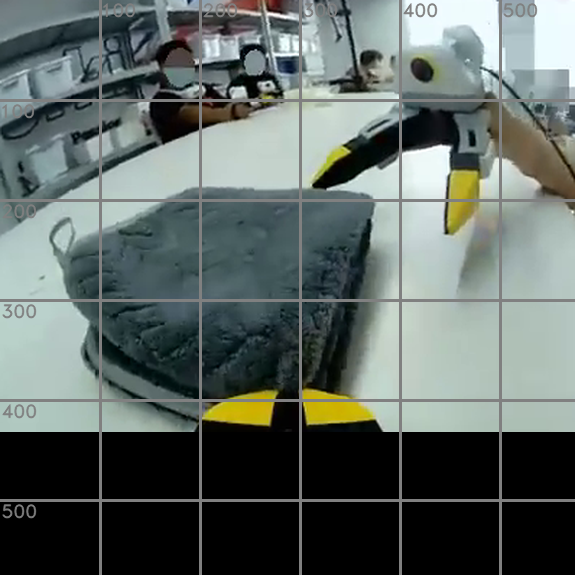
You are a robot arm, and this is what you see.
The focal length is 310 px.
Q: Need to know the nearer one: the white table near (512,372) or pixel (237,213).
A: The white table near (512,372).
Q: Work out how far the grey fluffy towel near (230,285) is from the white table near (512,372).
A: Approx. 0.16 meters.
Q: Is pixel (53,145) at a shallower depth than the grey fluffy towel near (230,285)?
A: No.
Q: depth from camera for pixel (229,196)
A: Approx. 0.23 meters.
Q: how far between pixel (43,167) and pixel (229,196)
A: Approx. 2.14 meters.
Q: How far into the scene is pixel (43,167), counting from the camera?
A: Approx. 1.59 meters.
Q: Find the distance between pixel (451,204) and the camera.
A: Approx. 0.18 meters.
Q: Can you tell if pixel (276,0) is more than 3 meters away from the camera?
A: Yes.
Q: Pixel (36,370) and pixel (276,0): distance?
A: Approx. 5.43 meters.
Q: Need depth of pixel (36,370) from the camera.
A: Approx. 0.17 meters.
